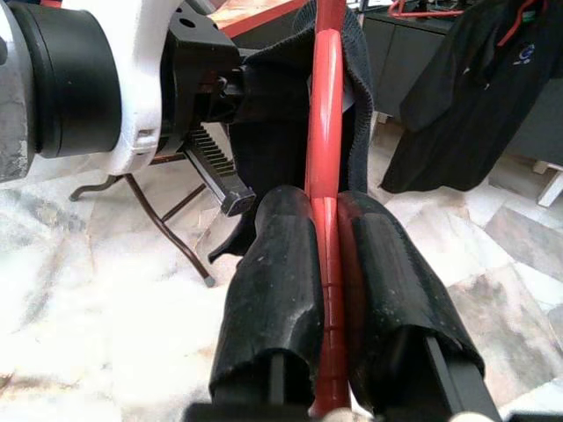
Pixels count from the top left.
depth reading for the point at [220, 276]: 40 inches
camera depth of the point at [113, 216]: 45 inches
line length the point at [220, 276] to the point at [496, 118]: 35 inches
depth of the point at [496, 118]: 39 inches
